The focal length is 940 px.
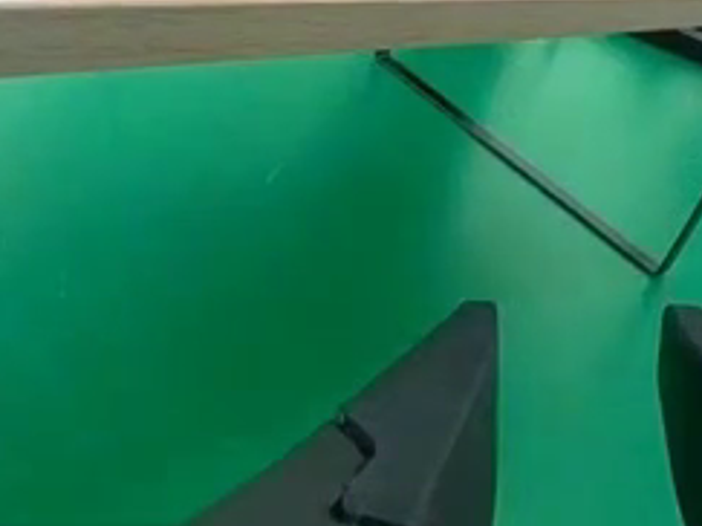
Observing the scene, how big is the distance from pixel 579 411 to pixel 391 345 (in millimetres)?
83

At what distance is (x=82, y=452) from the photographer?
0.311 metres

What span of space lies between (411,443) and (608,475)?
316mm

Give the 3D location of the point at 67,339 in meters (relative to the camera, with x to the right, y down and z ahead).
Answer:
(-0.095, 0.025, 0.345)

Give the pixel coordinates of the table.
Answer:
(145, 316)

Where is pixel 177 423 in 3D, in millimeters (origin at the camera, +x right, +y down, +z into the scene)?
(-56, 52, 329)

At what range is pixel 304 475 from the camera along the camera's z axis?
0.068m

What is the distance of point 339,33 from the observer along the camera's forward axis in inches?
7.34

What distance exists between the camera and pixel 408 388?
82 millimetres

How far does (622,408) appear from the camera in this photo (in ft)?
1.297

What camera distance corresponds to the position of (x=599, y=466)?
1.202 feet

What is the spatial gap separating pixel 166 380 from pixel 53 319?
0.046 m

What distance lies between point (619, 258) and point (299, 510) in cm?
44.4

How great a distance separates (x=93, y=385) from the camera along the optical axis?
33.2 cm

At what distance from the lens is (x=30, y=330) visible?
1.124 ft
